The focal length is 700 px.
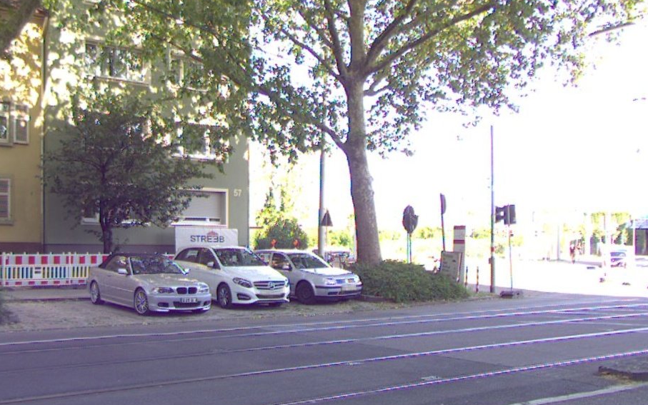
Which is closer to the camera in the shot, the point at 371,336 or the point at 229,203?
the point at 371,336

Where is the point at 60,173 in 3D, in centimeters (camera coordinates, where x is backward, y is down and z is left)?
(-2697, -117, 1050)

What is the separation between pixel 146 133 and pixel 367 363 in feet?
57.9

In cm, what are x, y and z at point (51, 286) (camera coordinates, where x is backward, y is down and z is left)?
(-1957, 236, 797)

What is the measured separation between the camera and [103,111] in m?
25.7

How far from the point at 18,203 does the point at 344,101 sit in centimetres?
1318

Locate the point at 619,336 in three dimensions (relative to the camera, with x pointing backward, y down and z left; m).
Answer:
(-11.72, 2.02, -4.51)

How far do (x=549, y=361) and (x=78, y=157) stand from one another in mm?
19398

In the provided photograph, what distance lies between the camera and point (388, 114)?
27026 mm

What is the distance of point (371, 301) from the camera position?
1941 cm

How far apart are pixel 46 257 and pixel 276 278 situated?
7.78 metres

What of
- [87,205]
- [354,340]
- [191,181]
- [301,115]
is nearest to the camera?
[354,340]

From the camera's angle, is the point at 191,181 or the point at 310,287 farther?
the point at 191,181

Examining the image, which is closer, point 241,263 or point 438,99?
point 241,263

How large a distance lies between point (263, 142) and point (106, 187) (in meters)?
5.70

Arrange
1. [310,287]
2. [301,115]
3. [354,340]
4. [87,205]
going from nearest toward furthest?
[354,340] < [310,287] < [301,115] < [87,205]

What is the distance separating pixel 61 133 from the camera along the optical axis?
27023 millimetres

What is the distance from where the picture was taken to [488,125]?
84.8 feet

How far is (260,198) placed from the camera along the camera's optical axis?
69.4m

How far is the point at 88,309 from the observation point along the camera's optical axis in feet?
50.0

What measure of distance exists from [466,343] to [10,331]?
7.33 meters

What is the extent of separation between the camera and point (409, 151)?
26937 mm

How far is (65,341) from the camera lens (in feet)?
31.5
